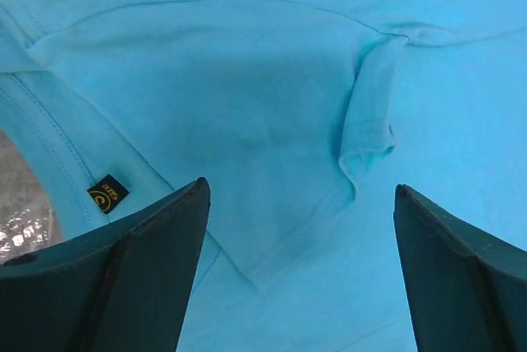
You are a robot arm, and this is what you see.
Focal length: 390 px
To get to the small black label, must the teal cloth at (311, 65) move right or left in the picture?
Left.
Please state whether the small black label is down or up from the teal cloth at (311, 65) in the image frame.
Down.
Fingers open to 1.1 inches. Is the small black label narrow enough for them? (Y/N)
Y.
